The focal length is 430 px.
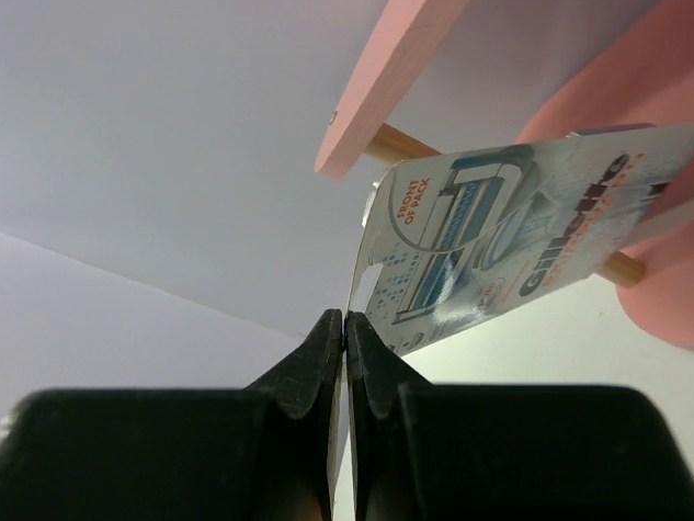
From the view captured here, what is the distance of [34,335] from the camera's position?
2.777ft

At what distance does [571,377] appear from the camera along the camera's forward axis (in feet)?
1.559

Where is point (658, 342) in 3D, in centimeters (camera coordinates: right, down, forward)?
(29.3, 7.7, 40.2)

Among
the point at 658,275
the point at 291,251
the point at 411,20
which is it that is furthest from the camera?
the point at 291,251

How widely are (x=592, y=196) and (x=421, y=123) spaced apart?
27.1cm

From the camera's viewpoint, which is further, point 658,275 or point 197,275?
point 197,275

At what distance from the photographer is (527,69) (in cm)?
37.4

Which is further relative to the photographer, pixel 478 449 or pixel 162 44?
pixel 162 44

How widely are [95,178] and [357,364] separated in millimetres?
704

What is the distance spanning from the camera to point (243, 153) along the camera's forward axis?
0.551m

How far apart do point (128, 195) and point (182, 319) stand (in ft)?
1.241

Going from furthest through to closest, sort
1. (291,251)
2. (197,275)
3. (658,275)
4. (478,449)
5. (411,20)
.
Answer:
(197,275)
(291,251)
(658,275)
(411,20)
(478,449)

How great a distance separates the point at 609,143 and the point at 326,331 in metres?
0.154

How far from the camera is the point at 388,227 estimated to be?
0.149 m

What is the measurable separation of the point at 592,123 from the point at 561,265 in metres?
0.133

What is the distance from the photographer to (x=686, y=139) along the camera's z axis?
20.6 centimetres

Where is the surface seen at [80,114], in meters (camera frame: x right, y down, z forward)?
(-0.342, -0.187, 0.546)

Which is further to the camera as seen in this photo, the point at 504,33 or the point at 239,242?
the point at 239,242

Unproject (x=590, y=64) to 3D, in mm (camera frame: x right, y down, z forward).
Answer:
(197, -159, 346)

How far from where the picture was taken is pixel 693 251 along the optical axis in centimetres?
37.9

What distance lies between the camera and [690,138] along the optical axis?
0.207m

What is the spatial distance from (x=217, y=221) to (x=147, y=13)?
0.336m

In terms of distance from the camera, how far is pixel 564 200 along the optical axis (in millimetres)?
197
